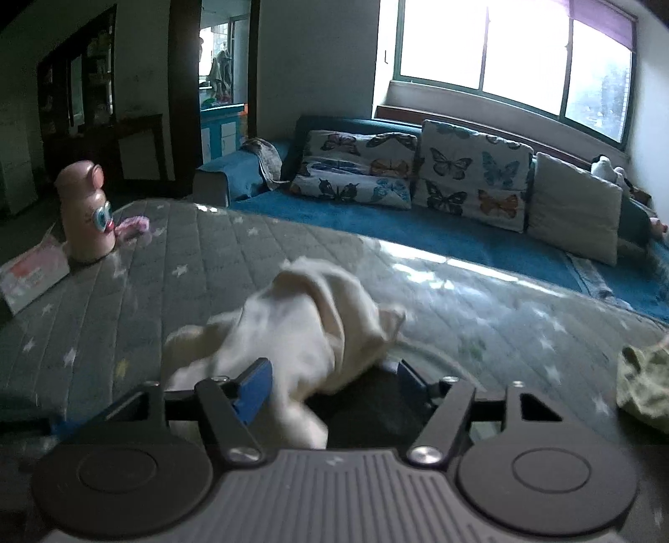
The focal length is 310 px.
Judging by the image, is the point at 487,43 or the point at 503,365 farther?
the point at 487,43

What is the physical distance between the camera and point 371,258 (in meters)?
0.418

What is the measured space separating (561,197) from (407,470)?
176.7cm

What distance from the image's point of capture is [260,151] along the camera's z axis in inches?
55.72

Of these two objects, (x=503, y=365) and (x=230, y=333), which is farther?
(x=503, y=365)

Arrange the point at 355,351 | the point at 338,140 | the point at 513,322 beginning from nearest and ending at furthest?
the point at 355,351 → the point at 513,322 → the point at 338,140

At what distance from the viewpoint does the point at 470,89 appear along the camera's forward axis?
6.198 ft

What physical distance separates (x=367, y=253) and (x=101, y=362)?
1.178ft

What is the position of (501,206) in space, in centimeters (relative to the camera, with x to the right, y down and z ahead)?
(84.2, -42.0, 137.8)

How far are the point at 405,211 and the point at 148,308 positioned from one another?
1.311m

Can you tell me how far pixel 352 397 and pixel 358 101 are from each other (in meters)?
1.835

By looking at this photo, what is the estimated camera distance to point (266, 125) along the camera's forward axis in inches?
72.41

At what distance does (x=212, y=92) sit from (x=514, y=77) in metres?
3.309

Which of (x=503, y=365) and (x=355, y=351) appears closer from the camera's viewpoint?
(x=355, y=351)

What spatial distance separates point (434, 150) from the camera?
1.433m

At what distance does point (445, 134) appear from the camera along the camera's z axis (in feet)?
4.548

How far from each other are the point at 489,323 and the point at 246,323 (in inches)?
10.31

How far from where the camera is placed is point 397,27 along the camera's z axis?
5.784ft

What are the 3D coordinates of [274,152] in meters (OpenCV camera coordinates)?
(-0.326, -0.726, 1.509)

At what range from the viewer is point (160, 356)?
256 mm

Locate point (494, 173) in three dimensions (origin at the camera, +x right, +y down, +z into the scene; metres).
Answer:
(0.805, -0.588, 1.350)

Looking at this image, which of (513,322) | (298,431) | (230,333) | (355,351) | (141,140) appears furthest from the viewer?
(141,140)

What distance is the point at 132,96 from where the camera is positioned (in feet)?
6.371
